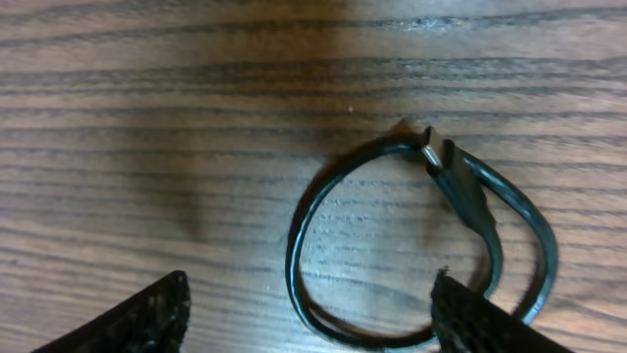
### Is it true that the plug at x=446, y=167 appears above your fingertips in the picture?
Yes.

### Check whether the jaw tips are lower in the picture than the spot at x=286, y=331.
No.

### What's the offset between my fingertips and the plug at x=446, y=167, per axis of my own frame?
0.033 m right / 0.040 m up / 0.000 m forward.

